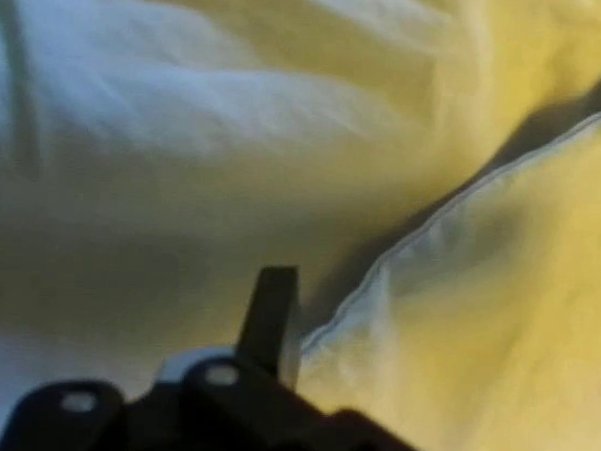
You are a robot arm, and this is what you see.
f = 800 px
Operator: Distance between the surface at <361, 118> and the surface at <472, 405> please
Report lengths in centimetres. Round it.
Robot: approx. 8 cm
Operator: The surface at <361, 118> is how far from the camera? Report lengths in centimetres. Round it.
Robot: approx. 18 cm
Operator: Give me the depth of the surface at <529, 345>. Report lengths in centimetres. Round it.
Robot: approx. 20 cm
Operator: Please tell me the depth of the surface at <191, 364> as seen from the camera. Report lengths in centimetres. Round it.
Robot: approx. 12 cm
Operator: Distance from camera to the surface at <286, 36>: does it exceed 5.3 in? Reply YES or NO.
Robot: YES
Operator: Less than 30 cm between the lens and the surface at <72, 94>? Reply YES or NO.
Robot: YES
